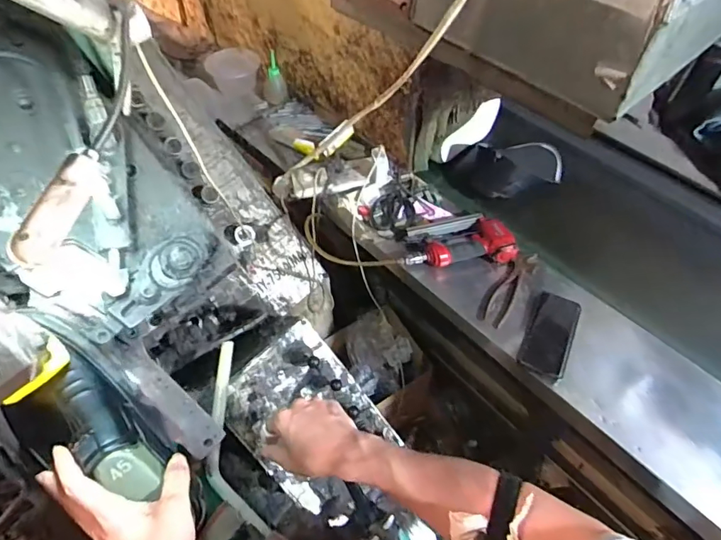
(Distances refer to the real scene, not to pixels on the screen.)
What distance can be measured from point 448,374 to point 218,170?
77.4 centimetres

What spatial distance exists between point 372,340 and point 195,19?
0.951 metres

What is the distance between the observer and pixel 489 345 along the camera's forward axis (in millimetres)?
764

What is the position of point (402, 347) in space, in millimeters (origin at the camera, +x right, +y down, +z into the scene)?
(102, 187, 1129)

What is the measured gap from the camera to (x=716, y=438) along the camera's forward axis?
0.622 m

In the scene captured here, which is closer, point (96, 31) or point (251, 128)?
point (96, 31)

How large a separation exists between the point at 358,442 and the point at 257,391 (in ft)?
0.995

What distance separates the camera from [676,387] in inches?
26.33

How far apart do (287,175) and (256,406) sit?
1.518 feet

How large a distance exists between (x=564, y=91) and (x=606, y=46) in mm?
76

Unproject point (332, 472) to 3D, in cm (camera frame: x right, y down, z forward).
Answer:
(-2.8, 20.3, 47.1)

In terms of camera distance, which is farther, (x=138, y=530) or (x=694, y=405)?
(x=694, y=405)

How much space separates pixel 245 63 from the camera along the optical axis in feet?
3.678

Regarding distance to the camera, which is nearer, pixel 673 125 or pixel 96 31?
pixel 96 31

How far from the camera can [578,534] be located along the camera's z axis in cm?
38.0

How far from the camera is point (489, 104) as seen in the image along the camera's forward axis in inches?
40.30

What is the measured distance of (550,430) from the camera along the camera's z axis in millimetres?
1040

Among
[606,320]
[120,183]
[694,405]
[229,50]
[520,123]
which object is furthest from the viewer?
[229,50]

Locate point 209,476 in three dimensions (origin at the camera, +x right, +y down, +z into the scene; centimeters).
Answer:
(-18.4, 25.2, 57.2)

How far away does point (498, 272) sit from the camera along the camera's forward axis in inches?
32.47

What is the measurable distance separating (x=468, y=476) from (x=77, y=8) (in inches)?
18.86

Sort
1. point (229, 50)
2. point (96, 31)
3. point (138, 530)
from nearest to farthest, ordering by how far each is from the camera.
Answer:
point (96, 31), point (138, 530), point (229, 50)

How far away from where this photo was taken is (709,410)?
2.124 feet
